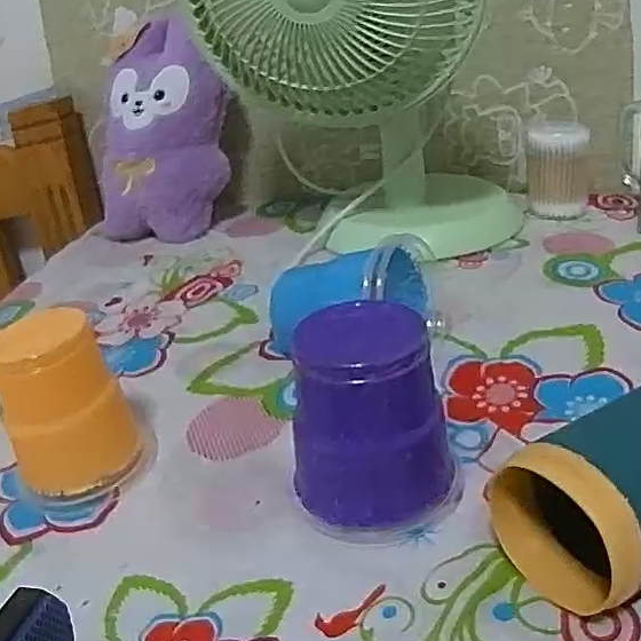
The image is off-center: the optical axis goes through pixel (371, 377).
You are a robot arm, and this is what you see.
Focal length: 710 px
Query: Could you estimate the x, y, z coordinates of the purple plush relative to the camera? I'd like them in centimeters, and the axes are x right, y up, z forward.
Result: (-18.7, 21.0, 59.1)
